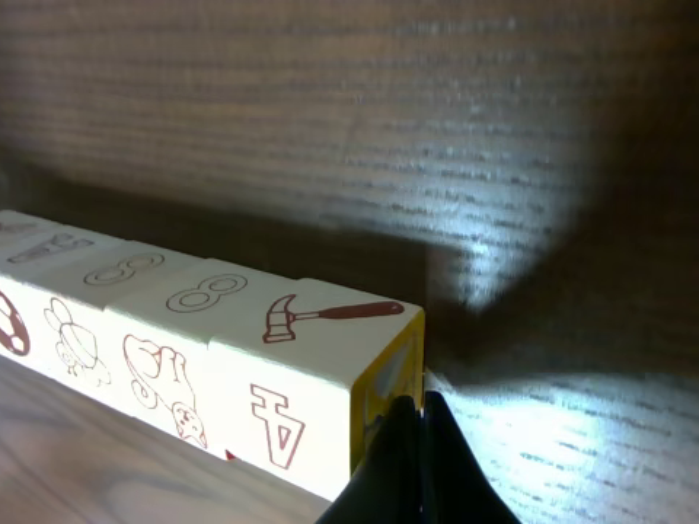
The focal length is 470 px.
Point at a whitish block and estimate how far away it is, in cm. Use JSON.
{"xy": [316, 363], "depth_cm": 7.9}
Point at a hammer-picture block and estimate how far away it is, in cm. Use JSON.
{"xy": [261, 363], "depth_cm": 8.1}
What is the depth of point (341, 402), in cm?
7.6
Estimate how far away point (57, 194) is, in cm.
14.0
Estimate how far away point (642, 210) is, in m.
0.074
